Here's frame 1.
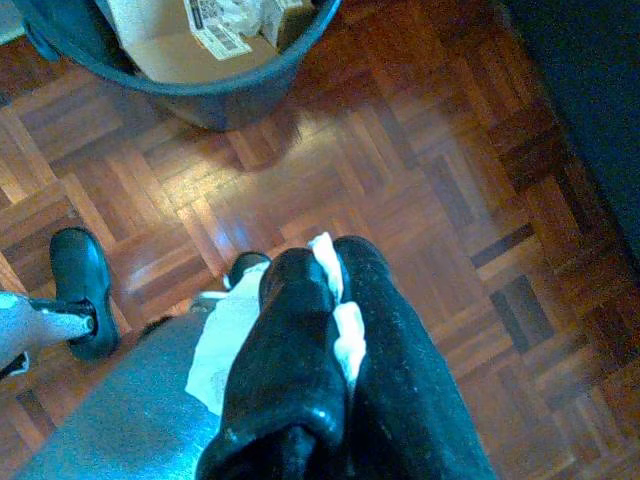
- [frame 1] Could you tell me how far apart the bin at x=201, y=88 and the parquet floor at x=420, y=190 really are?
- 403 mm
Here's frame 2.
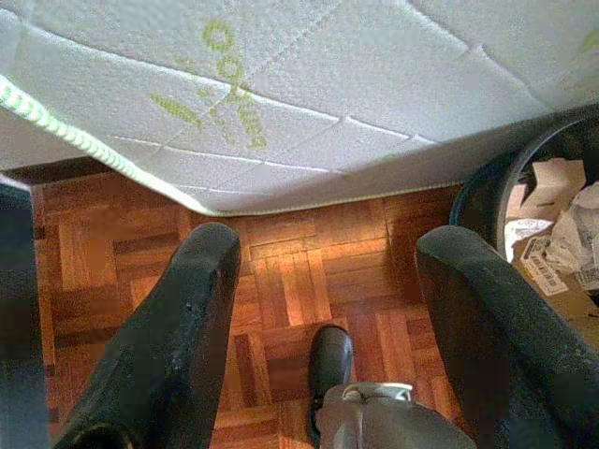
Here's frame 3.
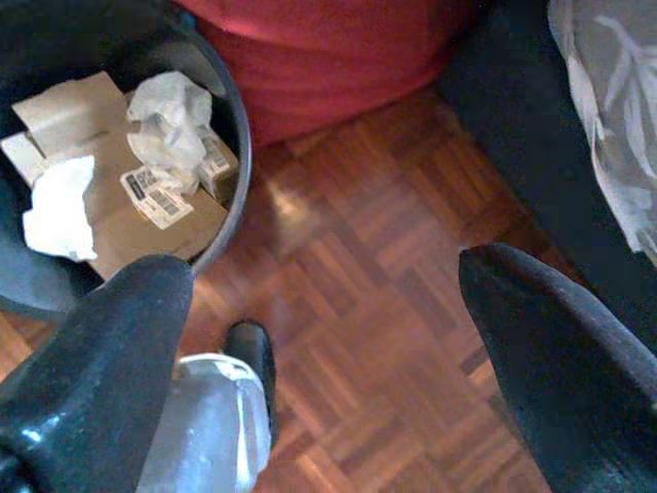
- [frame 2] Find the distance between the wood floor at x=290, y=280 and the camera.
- 675 mm
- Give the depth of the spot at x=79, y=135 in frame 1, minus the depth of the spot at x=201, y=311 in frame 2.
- 536 mm
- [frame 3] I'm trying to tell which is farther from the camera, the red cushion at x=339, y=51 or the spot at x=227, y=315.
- the spot at x=227, y=315
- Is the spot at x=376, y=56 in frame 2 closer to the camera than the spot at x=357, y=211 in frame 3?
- yes
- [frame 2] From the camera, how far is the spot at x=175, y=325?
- 62 mm
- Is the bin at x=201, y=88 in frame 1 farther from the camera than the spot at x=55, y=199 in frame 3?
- no
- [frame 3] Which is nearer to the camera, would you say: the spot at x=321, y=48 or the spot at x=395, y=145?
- the spot at x=321, y=48
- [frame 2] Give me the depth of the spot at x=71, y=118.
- 259 mm
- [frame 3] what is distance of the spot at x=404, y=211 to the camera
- 657 mm
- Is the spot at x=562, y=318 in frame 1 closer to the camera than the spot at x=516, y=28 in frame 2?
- no
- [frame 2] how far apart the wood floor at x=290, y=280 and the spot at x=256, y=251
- 80 mm
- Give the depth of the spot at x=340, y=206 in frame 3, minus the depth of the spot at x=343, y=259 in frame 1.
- 573 mm
